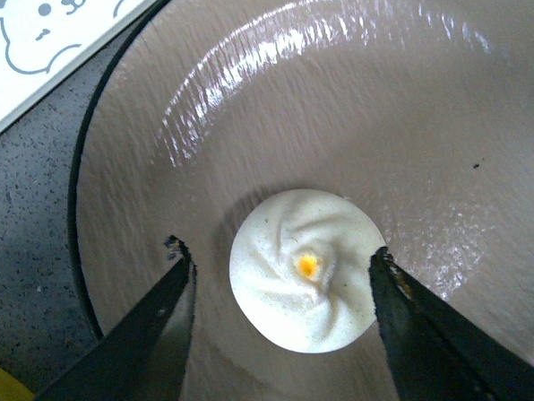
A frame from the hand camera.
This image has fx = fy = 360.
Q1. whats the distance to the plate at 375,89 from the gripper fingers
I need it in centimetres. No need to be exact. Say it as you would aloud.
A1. ten centimetres

